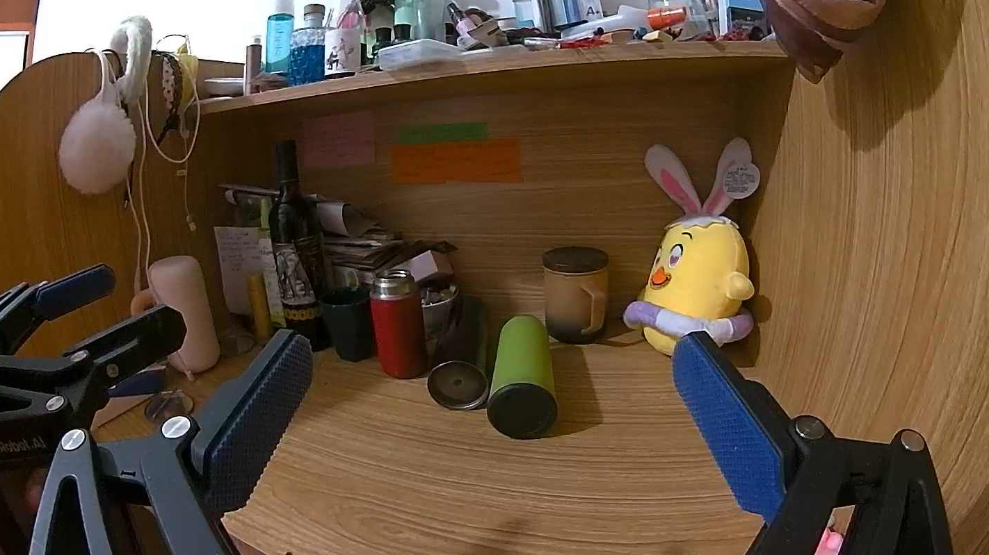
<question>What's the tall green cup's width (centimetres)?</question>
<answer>5.8 cm</answer>
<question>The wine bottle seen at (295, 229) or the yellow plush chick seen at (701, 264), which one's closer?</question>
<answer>the yellow plush chick</answer>
